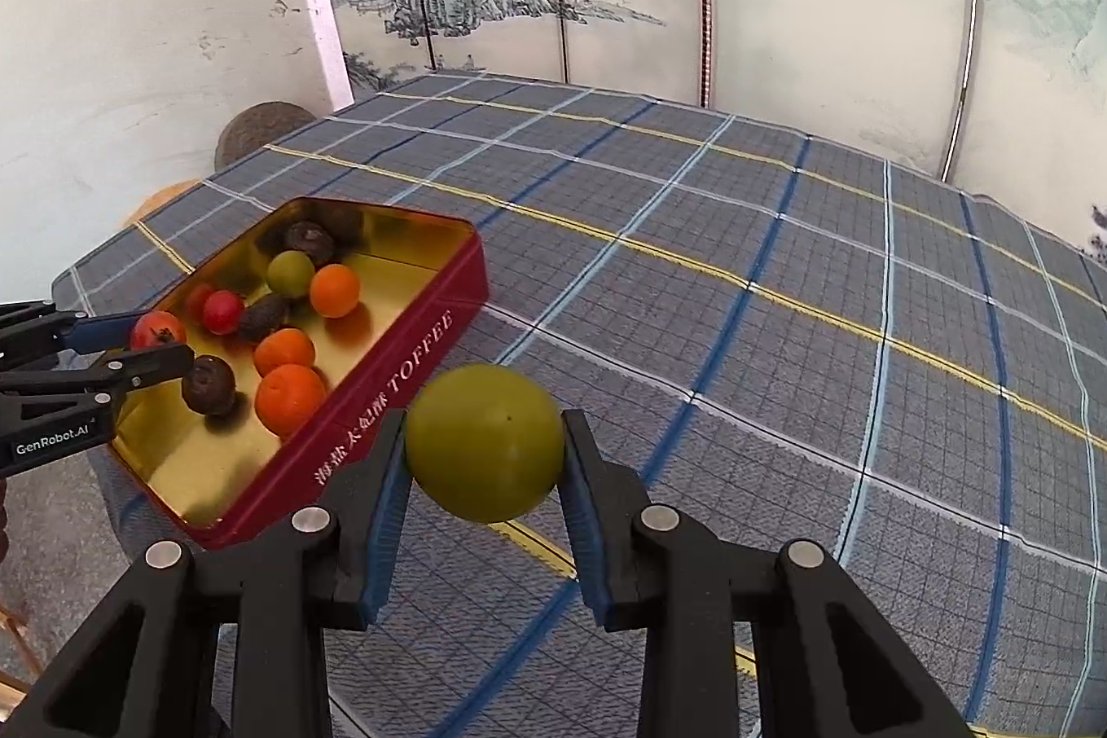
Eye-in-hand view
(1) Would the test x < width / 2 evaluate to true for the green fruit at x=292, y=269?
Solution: Yes.
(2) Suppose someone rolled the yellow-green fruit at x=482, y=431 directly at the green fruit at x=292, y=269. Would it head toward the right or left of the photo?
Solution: Left.
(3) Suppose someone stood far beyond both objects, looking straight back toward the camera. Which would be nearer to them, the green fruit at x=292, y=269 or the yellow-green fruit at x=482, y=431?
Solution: The green fruit.
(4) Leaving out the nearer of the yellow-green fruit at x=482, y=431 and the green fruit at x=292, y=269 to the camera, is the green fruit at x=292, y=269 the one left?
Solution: Yes.
